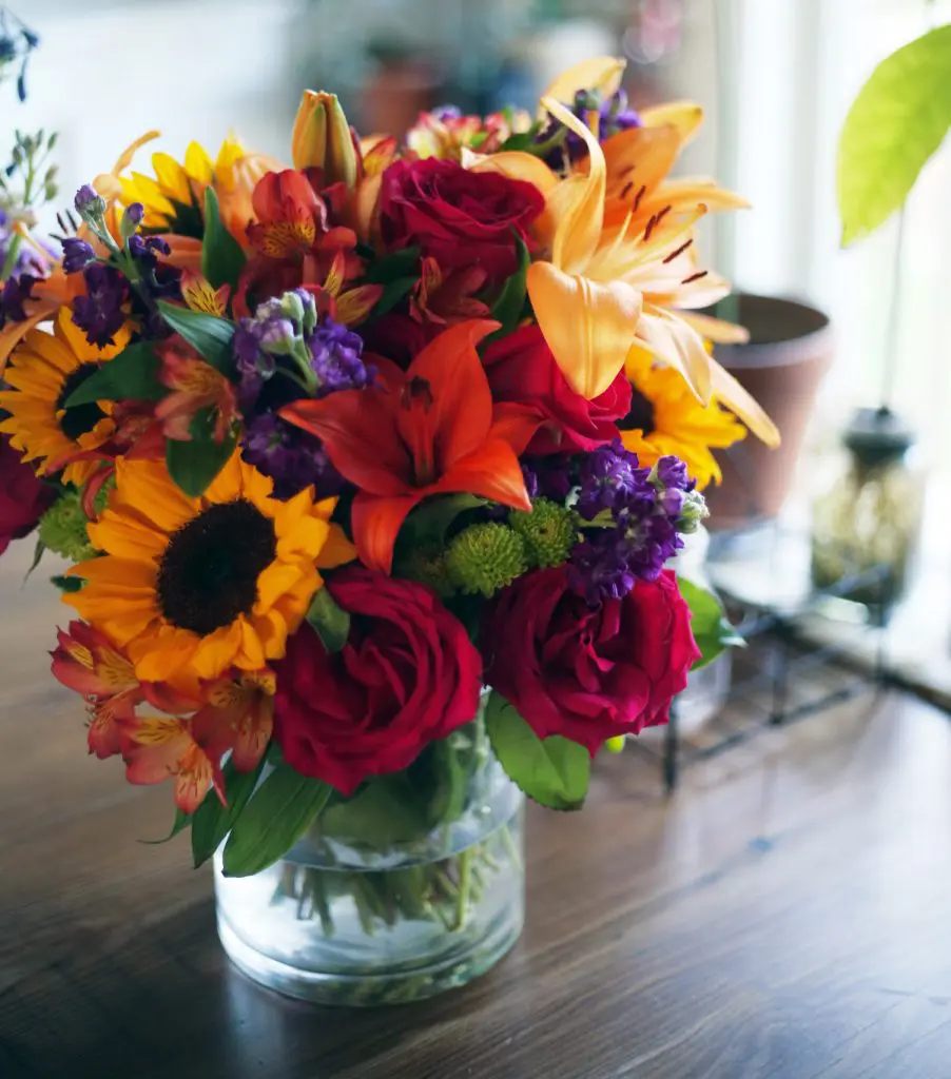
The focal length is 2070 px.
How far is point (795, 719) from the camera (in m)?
1.067
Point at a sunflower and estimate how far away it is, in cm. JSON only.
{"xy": [205, 570], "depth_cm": 74.9}
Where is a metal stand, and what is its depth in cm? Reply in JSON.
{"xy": [781, 671], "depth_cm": 105.6}
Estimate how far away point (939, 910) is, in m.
0.912
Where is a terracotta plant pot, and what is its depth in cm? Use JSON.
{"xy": [782, 397], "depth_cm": 106.9}
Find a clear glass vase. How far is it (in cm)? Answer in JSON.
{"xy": [390, 887], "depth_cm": 85.3}
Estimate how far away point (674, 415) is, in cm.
84.2
